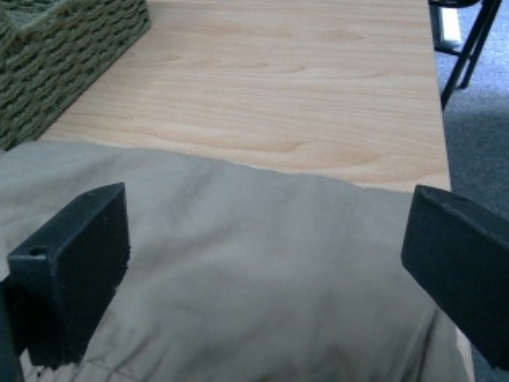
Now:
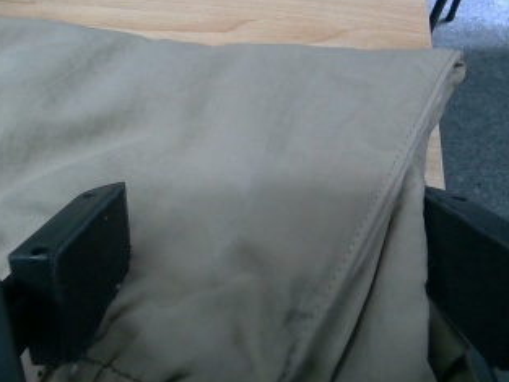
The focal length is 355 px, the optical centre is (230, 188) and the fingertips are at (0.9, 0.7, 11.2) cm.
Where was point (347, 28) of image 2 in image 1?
[381, 153]
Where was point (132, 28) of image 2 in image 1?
[211, 145]
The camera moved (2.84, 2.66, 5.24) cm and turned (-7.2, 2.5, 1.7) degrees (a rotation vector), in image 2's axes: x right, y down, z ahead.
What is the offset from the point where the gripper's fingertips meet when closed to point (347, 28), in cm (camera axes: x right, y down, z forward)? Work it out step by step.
In image 1: (381, 153)
Lens distortion: small
Without the rotation = (381, 153) rotated by (7.2, -2.5, -1.7) degrees = (364, 104)
Disparity in y = 104 - 28 = 76 px
Pixels from centre = 104 - 188 = -84 px
Depth = (focal length * move down - pixels from centre * move ahead) / disparity = (355 * 2.66 - (-84) * 5.24) / 76 = (944.3 - (-440.16)) / 76 = 1384.46 / 76 = 18.2 cm
Right of the camera = (x - centre x) * depth / focal length = (347 - 230) * 18.2 / 355 = 6.0 cm
Down from the camera = (y - centre y) * depth / focal length = (28 - 188) * 18.2 / 355 = -8.2 cm
Offset = (right, down, depth) - fingertips = (6.0, -8.2, 18.2) - (0.9, 0.7, 11.2) = (5.1, -8.9, 7.0) cm
Would closing now pinch that exact spot? no
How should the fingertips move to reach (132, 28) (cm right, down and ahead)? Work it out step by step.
In image 1: (211, 145)
Lens distortion: small
Without the rotation = (211, 145) rotated by (7.2, -2.5, -1.7) degrees = (193, 99)
Disparity in y = 99 - 28 = 71 px
Pixels from centre = 99 - 188 = -89 px
Depth = (focal length * move down - pixels from centre * move ahead) / disparity = (355 * 2.66 - (-89) * 5.24) / 71 = (944.3 - (-466.36)) / 71 = 1410.66 / 71 = 19.9 cm
Right of the camera = (x - centre x) * depth / focal length = (132 - 230) * 19.9 / 355 = -5.5 cm
Down from the camera = (y - centre y) * depth / focal length = (28 - 188) * 19.9 / 355 = -9.0 cm
Offset = (right, down, depth) - fingertips = (-5.5, -9.0, 19.9) - (0.9, 0.7, 11.2) = (-6.4, -9.7, 8.7) cm
Would closing now pinch that exact spot? no
